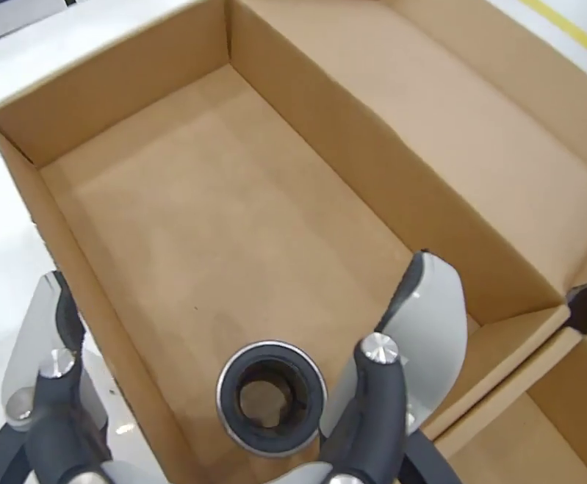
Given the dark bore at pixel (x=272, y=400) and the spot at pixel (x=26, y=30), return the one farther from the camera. the spot at pixel (x=26, y=30)
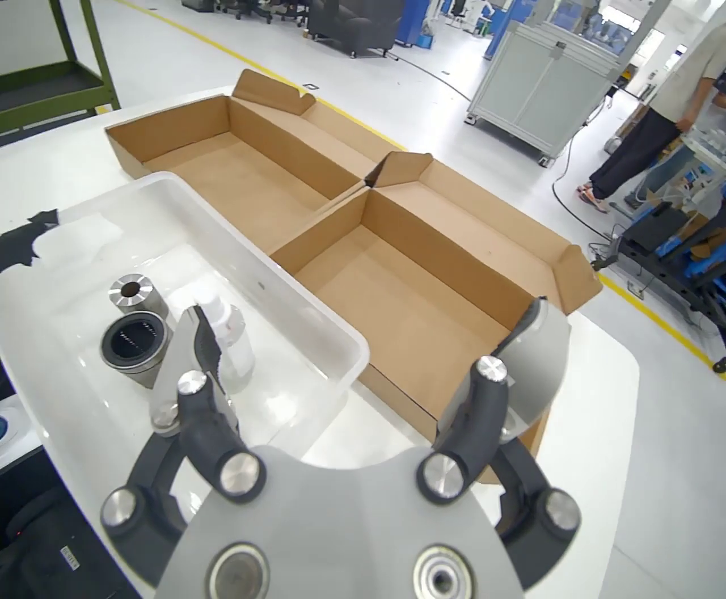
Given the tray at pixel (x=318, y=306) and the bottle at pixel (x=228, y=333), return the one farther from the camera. the tray
